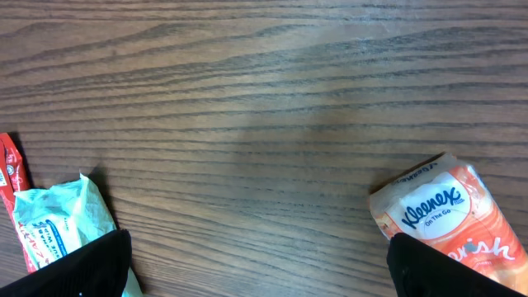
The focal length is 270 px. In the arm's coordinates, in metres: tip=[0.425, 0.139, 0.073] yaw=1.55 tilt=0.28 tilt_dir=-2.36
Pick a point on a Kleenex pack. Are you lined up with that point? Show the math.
Kleenex pack: pixel (450, 215)
Where the gripper would land: (287, 174)
Offset right in the image ~ 0.081 m
Offset up in the image ~ -0.004 m
Image right, in the arm's axes = (cos(yaw), sin(yaw)) = (cos(1.55), sin(1.55)) = (0.021, 1.000)
Image up, in the arm's axes = (-sin(yaw), cos(yaw)) = (-1.000, 0.021)
Move = offset right * image right + offset up * image up = 0.081 * (0.021, 1.000) + (-0.004) * (-1.000, 0.021) = (0.006, 0.081) m
New position = tip + move = (0.425, 0.139) + (0.006, 0.081) = (0.431, 0.220) m
Distance to move = sqrt(0.006**2 + 0.081**2) = 0.081 m
Lined up (within 0.02 m)? 0.081 >= 0.02, so no
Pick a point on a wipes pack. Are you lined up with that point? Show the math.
Wipes pack: pixel (58, 223)
Where the gripper would land: (287, 174)
Offset right in the image ~ -0.159 m
Offset up in the image ~ -0.040 m
Image right, in the arm's axes = (cos(yaw), sin(yaw)) = (cos(1.55), sin(1.55)) = (0.021, 1.000)
Image up, in the arm's axes = (-sin(yaw), cos(yaw)) = (-1.000, 0.021)
Move = offset right * image right + offset up * image up = -0.159 * (0.021, 1.000) + (-0.040) * (-1.000, 0.021) = (0.037, -0.160) m
New position = tip + move = (0.425, 0.139) + (0.037, -0.160) = (0.462, -0.021) m
Distance to move = sqrt(0.037**2 + (-0.160)**2) = 0.164 m
Lined up (within 0.02 m)? 0.164 >= 0.02, so no
